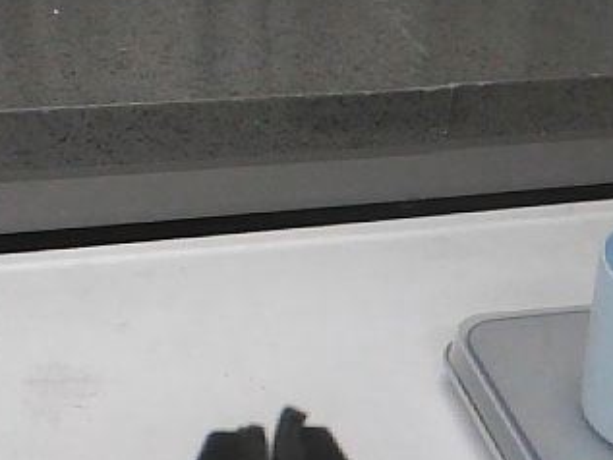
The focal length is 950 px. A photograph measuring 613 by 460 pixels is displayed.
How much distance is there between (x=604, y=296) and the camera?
15.28 inches

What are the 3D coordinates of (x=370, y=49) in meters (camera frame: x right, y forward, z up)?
(0.042, 0.632, 0.119)

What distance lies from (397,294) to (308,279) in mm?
54

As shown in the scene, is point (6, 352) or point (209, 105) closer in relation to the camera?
point (6, 352)

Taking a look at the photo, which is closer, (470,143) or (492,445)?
(492,445)

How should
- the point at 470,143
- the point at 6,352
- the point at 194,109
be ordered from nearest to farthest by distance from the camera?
the point at 6,352 < the point at 194,109 < the point at 470,143

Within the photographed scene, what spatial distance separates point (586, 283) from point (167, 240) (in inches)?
10.27

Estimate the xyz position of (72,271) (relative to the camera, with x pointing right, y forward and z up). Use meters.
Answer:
(-0.141, 0.564, -0.025)

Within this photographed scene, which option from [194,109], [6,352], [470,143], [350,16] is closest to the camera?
[6,352]

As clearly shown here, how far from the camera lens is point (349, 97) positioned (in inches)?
22.50

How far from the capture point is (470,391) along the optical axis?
45.7 cm

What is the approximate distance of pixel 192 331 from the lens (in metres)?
0.521

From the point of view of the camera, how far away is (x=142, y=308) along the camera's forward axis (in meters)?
0.537

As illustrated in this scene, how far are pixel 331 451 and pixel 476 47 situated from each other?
56.6 centimetres

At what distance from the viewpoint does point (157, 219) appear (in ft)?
1.975

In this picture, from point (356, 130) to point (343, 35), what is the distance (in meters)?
0.097

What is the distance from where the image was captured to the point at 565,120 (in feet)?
2.035

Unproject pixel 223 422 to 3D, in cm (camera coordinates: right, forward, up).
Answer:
(-4.1, 46.2, -9.5)

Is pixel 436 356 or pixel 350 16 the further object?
pixel 350 16

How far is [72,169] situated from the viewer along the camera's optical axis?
1.842 feet

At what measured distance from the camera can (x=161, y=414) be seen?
1.521ft

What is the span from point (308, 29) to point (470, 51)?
4.37 inches

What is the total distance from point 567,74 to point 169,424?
1.101 feet
